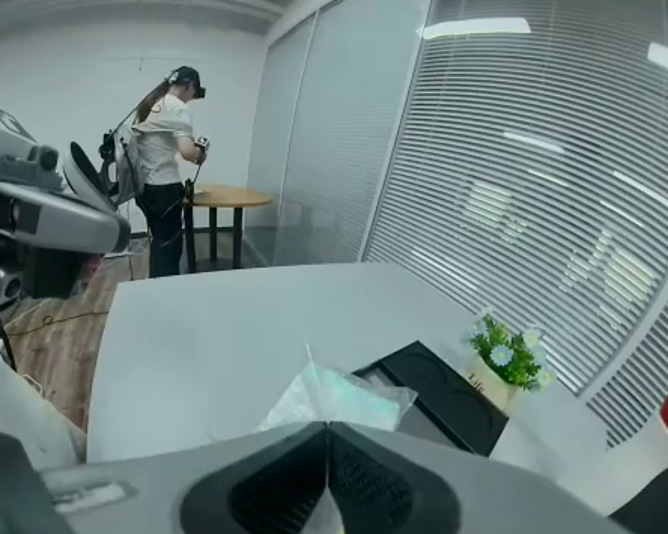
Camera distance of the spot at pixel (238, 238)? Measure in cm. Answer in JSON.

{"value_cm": 196.1}

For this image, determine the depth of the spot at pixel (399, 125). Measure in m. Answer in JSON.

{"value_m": 0.980}

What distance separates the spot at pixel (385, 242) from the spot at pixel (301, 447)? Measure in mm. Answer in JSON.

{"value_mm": 1093}

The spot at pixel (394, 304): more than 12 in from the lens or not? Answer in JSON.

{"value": true}

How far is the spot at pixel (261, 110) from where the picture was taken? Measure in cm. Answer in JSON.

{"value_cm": 239.5}

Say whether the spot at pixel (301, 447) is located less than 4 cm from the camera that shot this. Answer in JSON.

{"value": false}

